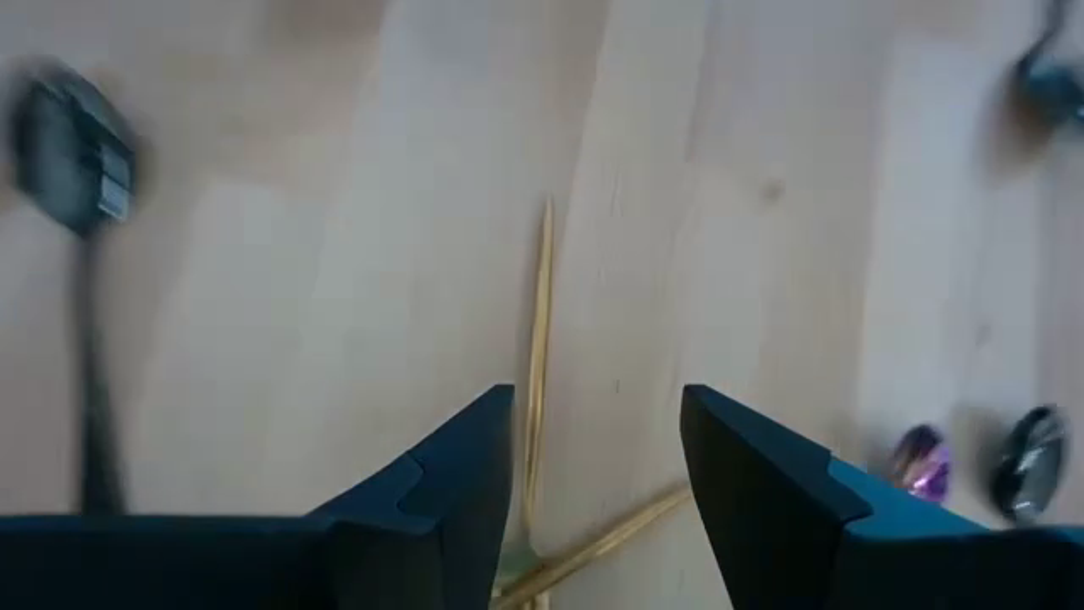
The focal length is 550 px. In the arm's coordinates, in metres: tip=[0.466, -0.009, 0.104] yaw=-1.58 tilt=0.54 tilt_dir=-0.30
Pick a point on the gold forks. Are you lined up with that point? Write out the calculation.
Gold forks: pixel (539, 390)
Where the gripper would land: (528, 405)
Offset right in the image ≈ 0.004 m
Offset up in the image ≈ 0.006 m
Image right, in the arm's axes = (cos(yaw), sin(yaw)) = (cos(-1.58), sin(-1.58)) = (-0.009, -1.000)
Image up, in the arm's axes = (-sin(yaw), cos(yaw)) = (1.000, -0.009)
Move = offset right × image right + offset up × image up = 0.004 × (-0.009, -1.000) + 0.006 × (1.000, -0.009) = (0.006, -0.004) m
New position = tip + move = (0.466, -0.009) + (0.006, -0.004) = (0.472, -0.013) m
Distance to move = √(0.006² + (-0.004)²) = 0.007 m
Lined up (within 0.02 m)? 0.007 < 0.02, so yes
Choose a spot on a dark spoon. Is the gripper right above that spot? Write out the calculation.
Dark spoon: pixel (73, 161)
Where the gripper would land: (528, 405)
Offset right in the image ≈ -0.163 m
Offset up in the image ≈ 0.086 m
Image right, in the arm's axes = (cos(yaw), sin(yaw)) = (cos(-1.58), sin(-1.58)) = (-0.009, -1.000)
Image up, in the arm's axes = (-sin(yaw), cos(yaw)) = (1.000, -0.009)
Move = offset right × image right + offset up × image up = -0.163 × (-0.009, -1.000) + 0.086 × (1.000, -0.009) = (0.087, 0.162) m
New position = tip + move = (0.466, -0.009) + (0.087, 0.162) = (0.553, 0.153) m
Distance to move = √(0.087² + 0.162²) = 0.184 m
Lined up (within 0.02 m)? 0.184 ≥ 0.02, so no
